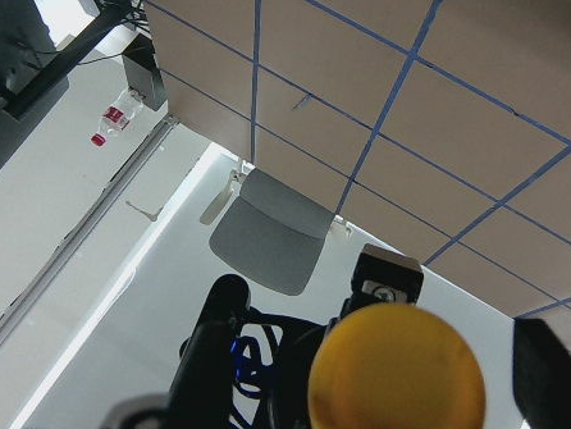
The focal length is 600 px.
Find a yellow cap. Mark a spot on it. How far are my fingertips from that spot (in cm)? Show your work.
Where the fingertips would meet: pixel (368, 346), depth ≈ 16.0 cm
Yellow cap: pixel (394, 374), depth ≈ 16.1 cm
Forward = object depth - fingertip depth = 16.1 - 16.0 = 0.1 cm
Right of the fingertips ≈ 0.7 cm
Down from the fingertips ≈ 0.8 cm
Straight-line distance = √(forward² + right² + down²) = √(0.1² + 0.7² + 0.8²) = 1.1 cm
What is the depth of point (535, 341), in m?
0.137
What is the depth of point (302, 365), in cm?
29.4
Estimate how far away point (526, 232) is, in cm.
102.3
